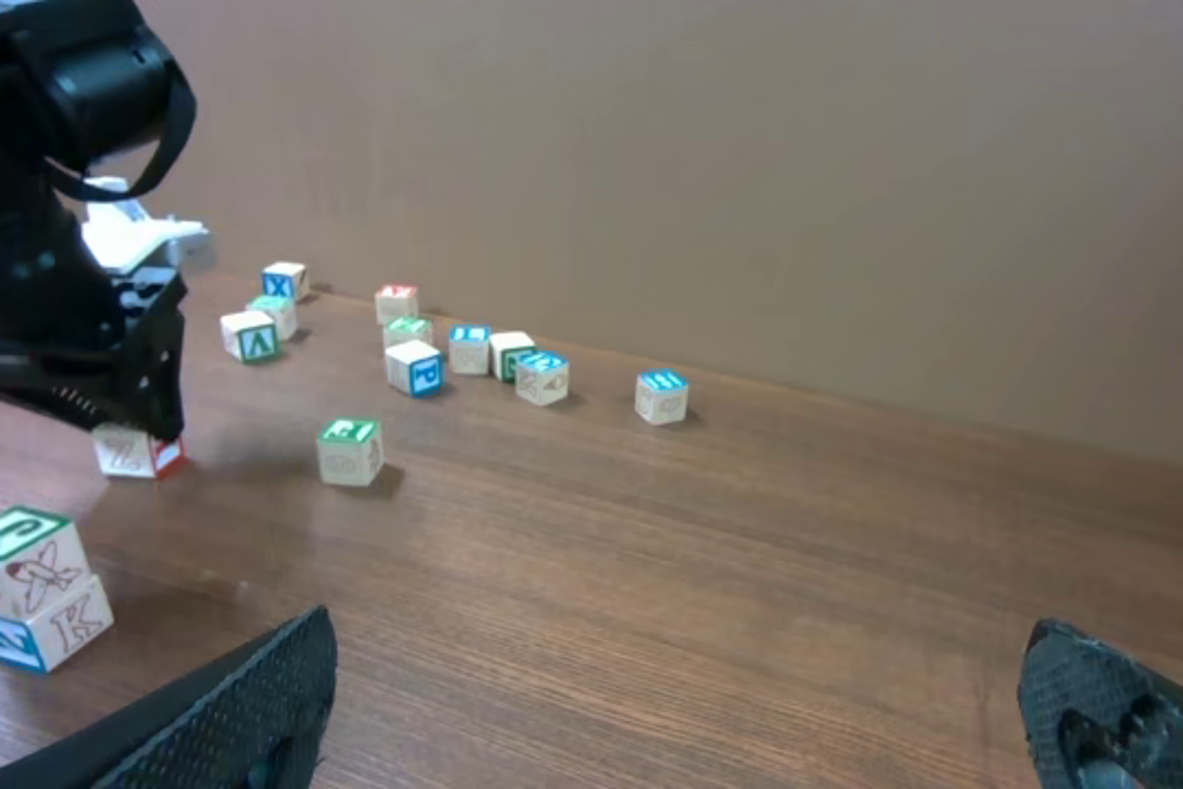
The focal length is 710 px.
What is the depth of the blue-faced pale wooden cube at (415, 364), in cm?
55.5
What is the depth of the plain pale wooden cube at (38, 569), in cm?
28.1
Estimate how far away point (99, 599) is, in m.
0.311
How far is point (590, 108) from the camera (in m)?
0.586
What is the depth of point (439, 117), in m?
0.623
